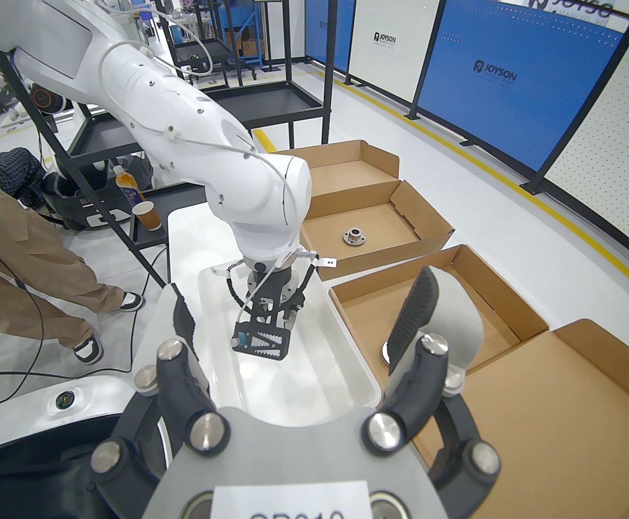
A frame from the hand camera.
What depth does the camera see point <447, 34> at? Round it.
73 inches.

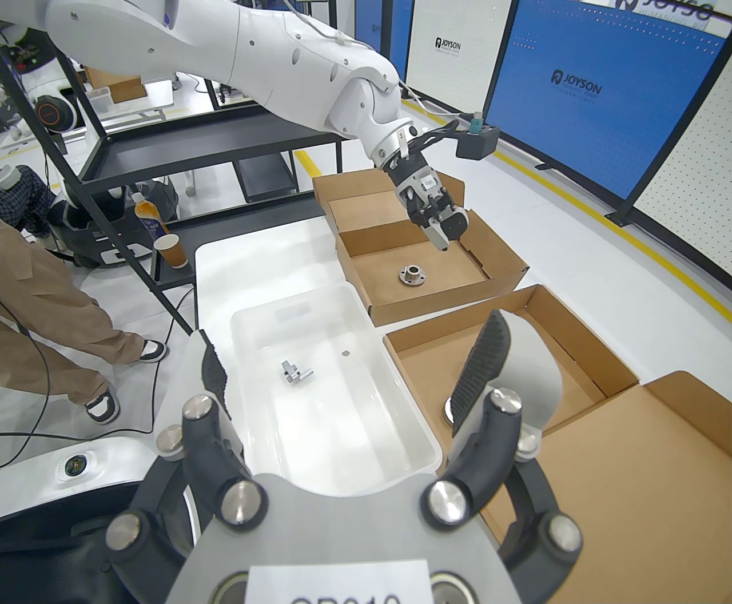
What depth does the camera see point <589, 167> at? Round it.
70 inches.

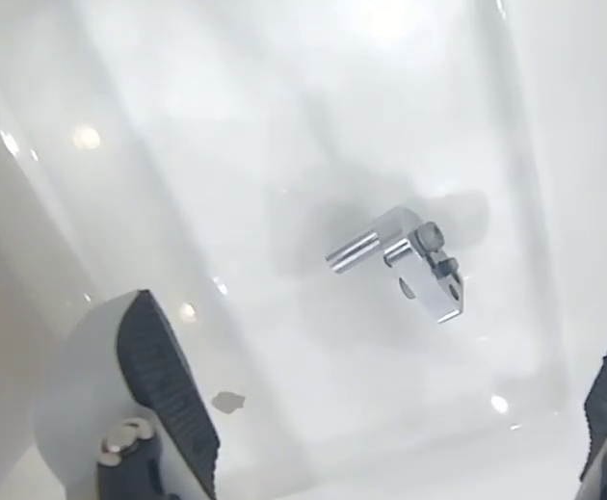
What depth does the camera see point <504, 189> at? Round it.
7 inches.

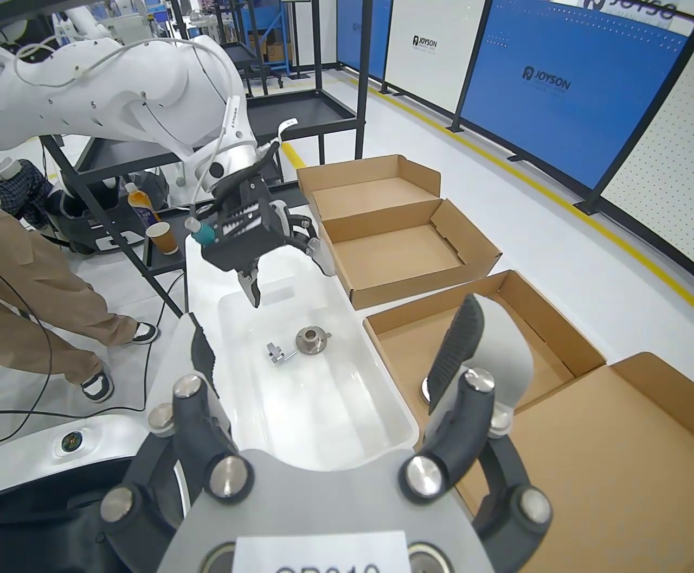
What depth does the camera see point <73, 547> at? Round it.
18 inches.

